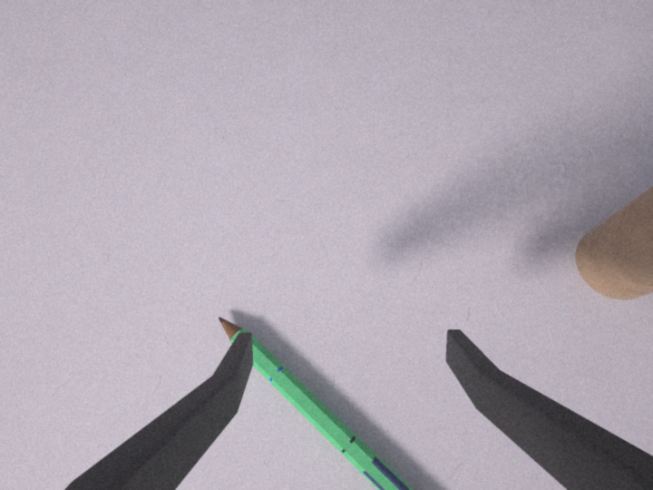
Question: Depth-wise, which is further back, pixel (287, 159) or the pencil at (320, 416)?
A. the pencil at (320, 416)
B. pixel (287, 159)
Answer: B

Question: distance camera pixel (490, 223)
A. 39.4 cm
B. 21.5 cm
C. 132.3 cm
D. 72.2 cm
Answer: B

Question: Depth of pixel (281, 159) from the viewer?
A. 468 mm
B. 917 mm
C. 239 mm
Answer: C

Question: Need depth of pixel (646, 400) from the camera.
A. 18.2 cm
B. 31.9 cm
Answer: A

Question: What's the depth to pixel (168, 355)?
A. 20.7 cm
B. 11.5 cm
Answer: A

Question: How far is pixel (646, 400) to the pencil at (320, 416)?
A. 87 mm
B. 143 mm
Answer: B

